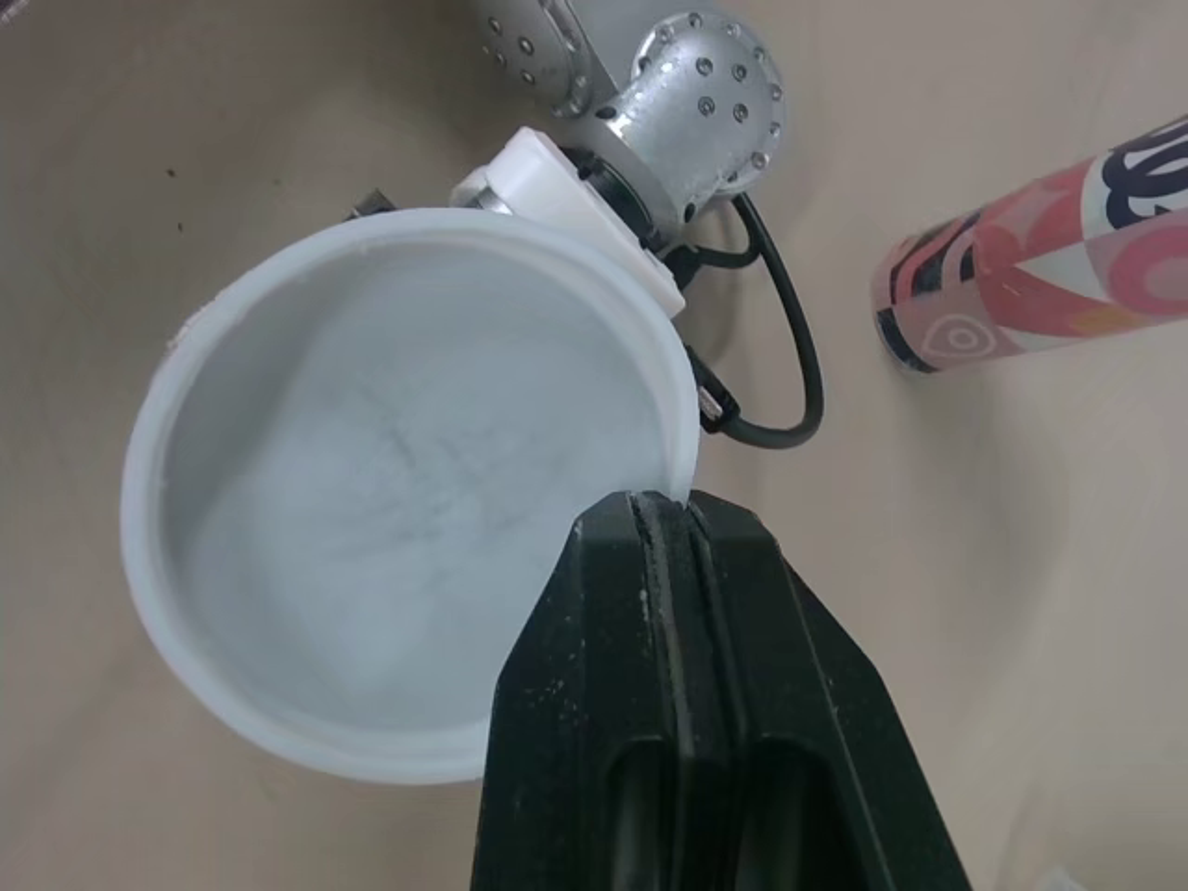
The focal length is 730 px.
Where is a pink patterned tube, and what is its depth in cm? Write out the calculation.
Location: (1073, 258)
Edge pixels: (1019, 192), (1082, 338)
Span in the image = sqrt((1082 - 1019)**2 + (338 - 192)**2) = 159 px
True span ~ 5.7 cm
Depth = focal length * true span / span in the image = 730 * 5.7 / 159 = 26.2 cm
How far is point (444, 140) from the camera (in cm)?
23.4
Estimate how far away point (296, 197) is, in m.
0.21
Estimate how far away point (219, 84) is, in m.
0.20
